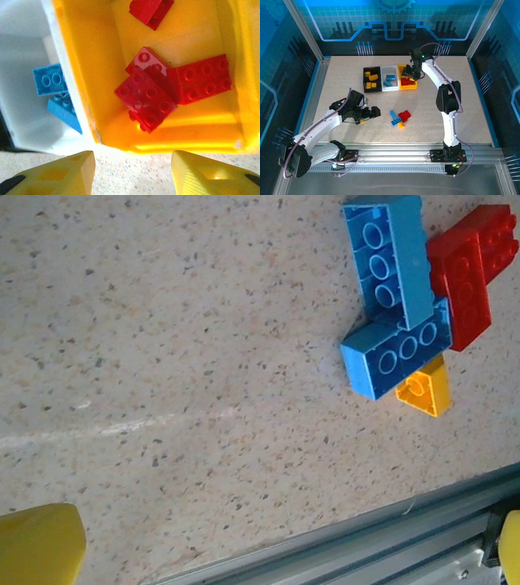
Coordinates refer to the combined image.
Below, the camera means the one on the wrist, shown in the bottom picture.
Operator: The gripper tips — how far from the aluminium rail located at (371, 549) (centimetres)?
Robot: 24.9
